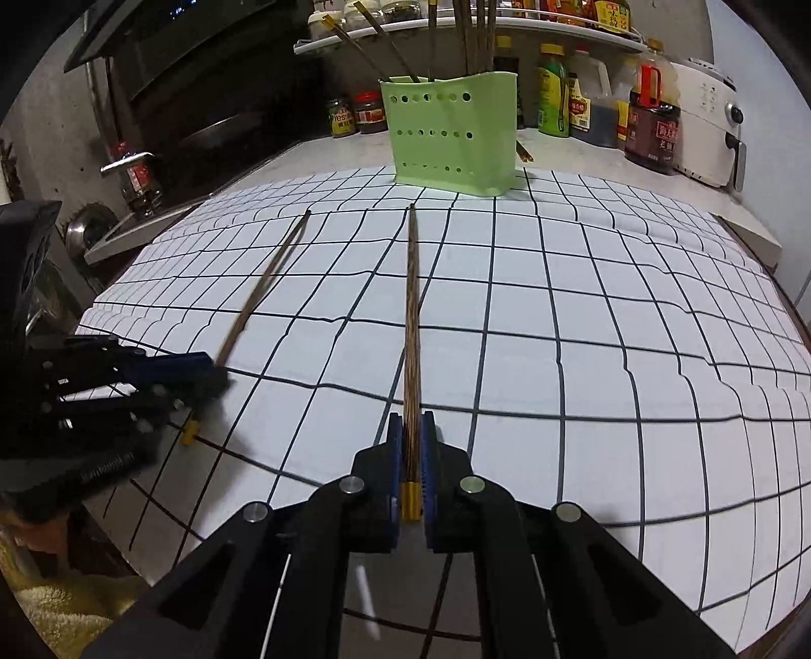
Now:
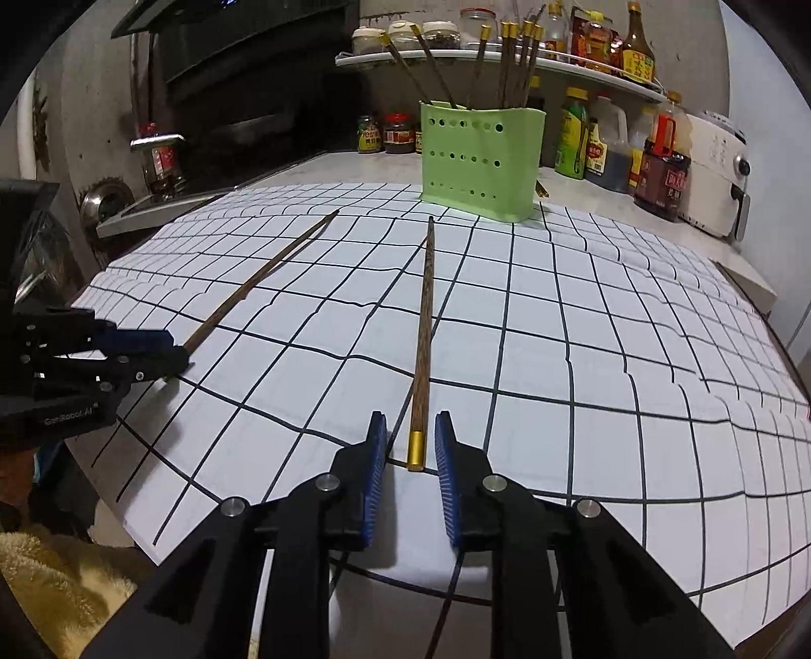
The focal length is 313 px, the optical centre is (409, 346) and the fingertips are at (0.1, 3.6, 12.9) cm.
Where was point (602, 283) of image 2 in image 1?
[596, 258]
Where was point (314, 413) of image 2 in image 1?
[289, 451]
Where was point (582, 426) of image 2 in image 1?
[576, 444]
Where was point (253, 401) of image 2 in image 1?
[234, 443]
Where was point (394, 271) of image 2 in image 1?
[365, 275]
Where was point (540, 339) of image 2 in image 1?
[527, 339]
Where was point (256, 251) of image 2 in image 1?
[228, 267]
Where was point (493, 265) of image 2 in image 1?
[474, 251]
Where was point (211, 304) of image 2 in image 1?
[187, 337]
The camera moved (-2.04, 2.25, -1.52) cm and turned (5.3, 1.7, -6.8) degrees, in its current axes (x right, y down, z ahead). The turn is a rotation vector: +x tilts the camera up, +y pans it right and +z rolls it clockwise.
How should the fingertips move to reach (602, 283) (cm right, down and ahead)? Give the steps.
Same point in image 1: (596, 258)
Lens distortion: large, but it mostly cancels out here
Corrected for the turn = (596, 258) rotated by (-5.3, -1.7, 6.8) degrees = (587, 311)
Parallax in y = 311 - 283 = 28 px
Pixels from centre = 311 - 346 = -35 px
Depth = (focal length * move down - pixels from centre * move ahead) / parallax = (313 * 2.25 - (-35) * (-1.52)) / 28 = (704.25 - 53.2) / 28 = 651.05 / 28 = 23.3 cm
Right of the camera: about 16.9 cm
Down from the camera: about -5.5 cm
Offset = (right, down, depth) - fingertips = (16.9, -5.5, 23.3) - (0.1, 3.6, 12.9) = (16.8, -9.1, 10.4) cm
Between the fingers? no
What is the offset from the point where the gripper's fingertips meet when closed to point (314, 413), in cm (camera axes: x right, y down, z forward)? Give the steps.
Same point in image 1: (289, 451)
Lens distortion: too large to triangulate
Estimated depth: about 13.9 cm
Right of the camera: about -4.5 cm
Down from the camera: about 3.1 cm
Offset = (right, down, depth) - fingertips = (-4.5, 3.1, 13.9) - (0.1, 3.6, 12.9) = (-4.6, -0.5, 1.0) cm
Between the fingers? maybe
